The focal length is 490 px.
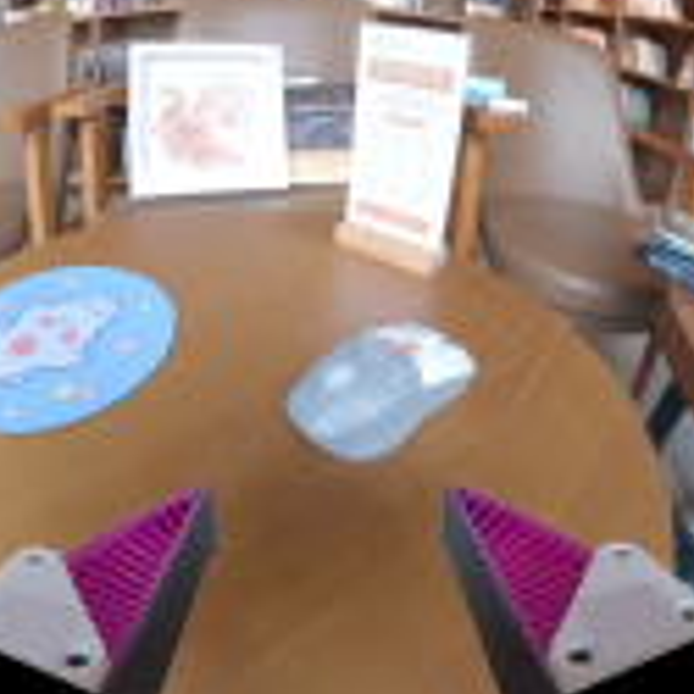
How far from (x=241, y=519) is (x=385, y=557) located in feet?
0.240

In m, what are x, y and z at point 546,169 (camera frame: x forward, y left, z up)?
(0.987, -0.458, 0.395)

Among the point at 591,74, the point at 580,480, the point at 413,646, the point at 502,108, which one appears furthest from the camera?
the point at 591,74

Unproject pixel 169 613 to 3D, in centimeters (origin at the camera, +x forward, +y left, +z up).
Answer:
(10.0, 4.2, -6.6)

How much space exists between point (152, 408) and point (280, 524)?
11.1 cm

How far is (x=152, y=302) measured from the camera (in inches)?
14.31

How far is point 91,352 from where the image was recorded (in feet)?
1.014

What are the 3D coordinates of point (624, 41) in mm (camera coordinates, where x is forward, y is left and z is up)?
(2234, -1795, 1881)

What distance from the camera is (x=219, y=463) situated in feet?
0.833

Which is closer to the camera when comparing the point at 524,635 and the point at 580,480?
the point at 524,635

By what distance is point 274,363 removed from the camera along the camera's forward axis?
325mm

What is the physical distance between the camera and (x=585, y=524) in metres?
0.236

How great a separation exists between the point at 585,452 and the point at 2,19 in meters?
2.394

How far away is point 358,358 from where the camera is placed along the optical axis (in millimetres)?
280

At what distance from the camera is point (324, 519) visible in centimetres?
23.4

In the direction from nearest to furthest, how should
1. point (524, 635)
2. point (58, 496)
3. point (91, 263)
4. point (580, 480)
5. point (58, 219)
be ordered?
point (524, 635) < point (58, 496) < point (580, 480) < point (91, 263) < point (58, 219)

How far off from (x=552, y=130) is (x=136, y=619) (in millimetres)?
1162

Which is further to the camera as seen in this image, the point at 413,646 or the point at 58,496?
the point at 58,496

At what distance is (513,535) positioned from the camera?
0.397 feet

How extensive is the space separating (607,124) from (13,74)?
144.3 centimetres

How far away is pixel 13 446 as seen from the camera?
0.236 metres

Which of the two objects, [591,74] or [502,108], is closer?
[502,108]

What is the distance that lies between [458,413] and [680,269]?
0.403m
